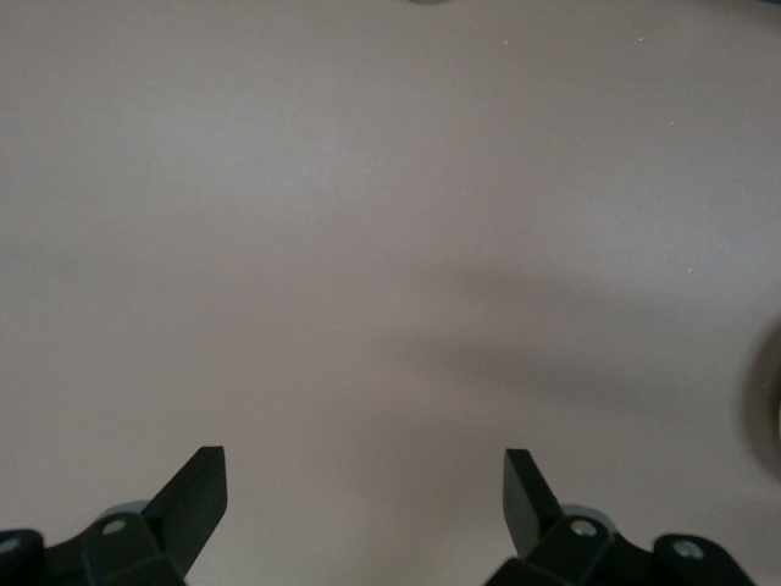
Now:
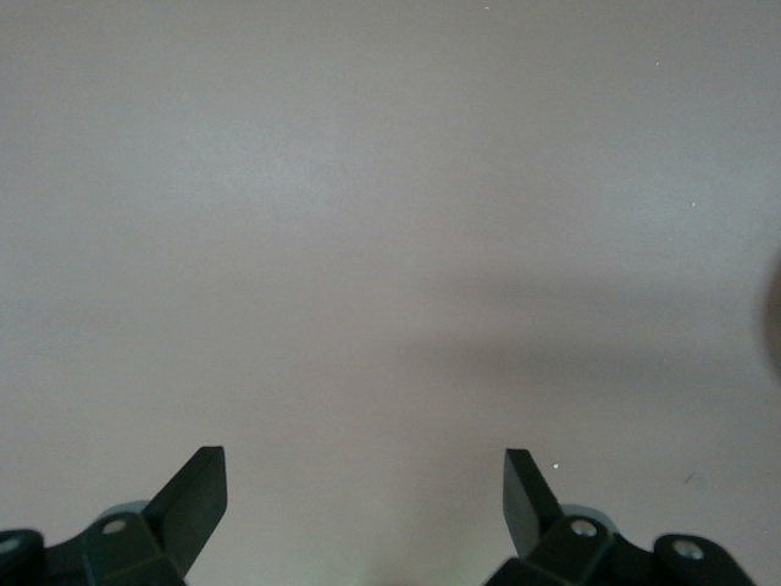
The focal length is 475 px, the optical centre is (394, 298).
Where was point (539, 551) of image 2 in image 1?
on the gripper
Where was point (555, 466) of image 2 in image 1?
hidden
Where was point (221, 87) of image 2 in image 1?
[218, 91]
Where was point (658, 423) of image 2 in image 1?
[630, 483]
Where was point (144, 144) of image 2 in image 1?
[129, 141]
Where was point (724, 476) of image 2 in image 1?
hidden
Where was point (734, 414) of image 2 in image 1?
[706, 482]
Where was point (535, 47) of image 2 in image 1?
[549, 90]
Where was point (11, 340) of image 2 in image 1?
out of view
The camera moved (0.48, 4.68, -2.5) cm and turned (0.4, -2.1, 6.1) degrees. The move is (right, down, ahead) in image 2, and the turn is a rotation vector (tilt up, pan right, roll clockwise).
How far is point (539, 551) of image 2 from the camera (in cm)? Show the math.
In image 1: it moves with the camera, so can't triangulate
Estimated depth ≈ 10.2 cm
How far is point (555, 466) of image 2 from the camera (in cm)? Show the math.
In image 1: hidden, so can't triangulate
Estimated depth ≈ 66.5 cm
